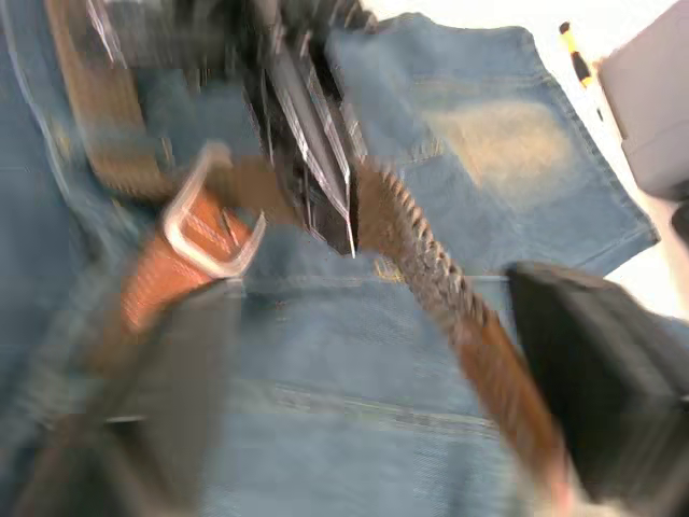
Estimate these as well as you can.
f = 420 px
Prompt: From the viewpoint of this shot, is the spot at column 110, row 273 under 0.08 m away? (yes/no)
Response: No.

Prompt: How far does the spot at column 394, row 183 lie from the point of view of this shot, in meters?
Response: 0.139

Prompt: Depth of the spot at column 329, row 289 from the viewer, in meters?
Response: 0.250

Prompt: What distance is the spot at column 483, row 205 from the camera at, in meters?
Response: 0.334

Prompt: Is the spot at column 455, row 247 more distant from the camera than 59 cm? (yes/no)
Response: No.

